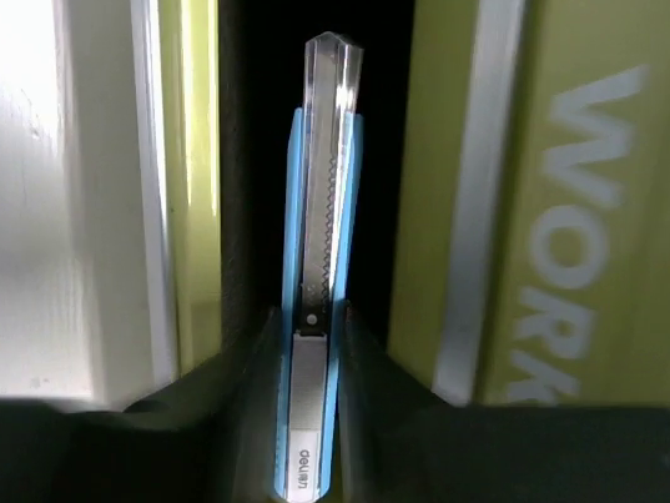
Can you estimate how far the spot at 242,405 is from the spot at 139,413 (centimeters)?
1.7
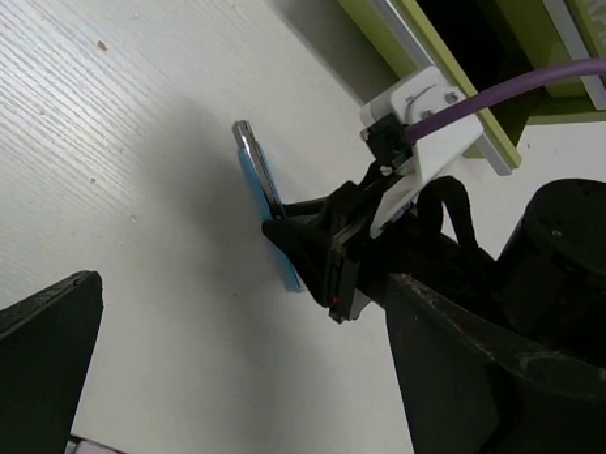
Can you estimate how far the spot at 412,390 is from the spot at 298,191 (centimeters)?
29.1
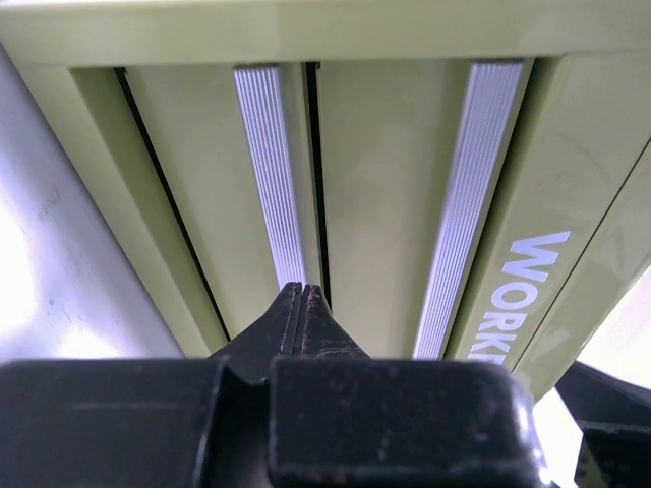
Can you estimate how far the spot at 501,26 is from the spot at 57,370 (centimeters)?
10.5
